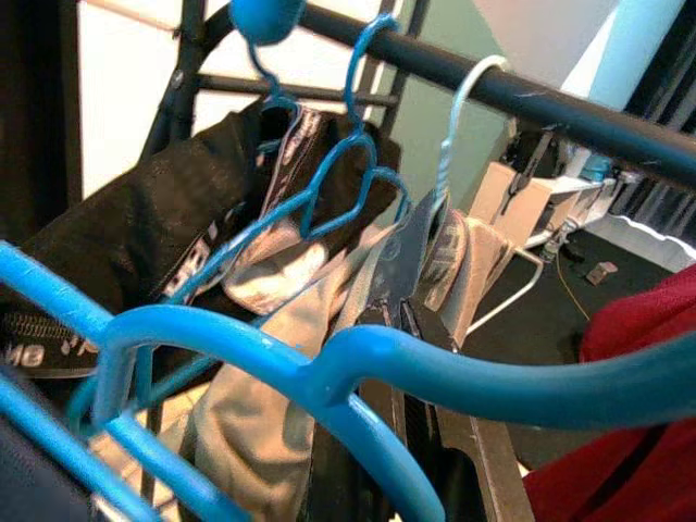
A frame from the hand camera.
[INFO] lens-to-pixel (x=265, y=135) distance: 30.4 cm
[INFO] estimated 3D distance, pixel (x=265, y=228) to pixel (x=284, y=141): 6.1 cm
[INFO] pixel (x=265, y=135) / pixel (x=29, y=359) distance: 19.8 cm
